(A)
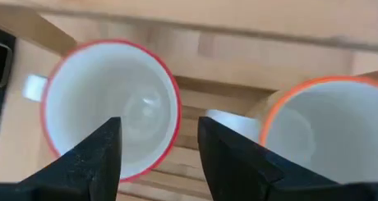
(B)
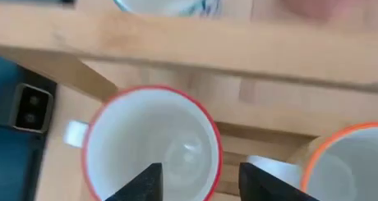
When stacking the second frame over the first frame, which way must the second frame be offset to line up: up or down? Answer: up
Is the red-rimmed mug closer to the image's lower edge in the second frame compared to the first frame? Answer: yes
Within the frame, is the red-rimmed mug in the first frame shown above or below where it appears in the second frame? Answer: above
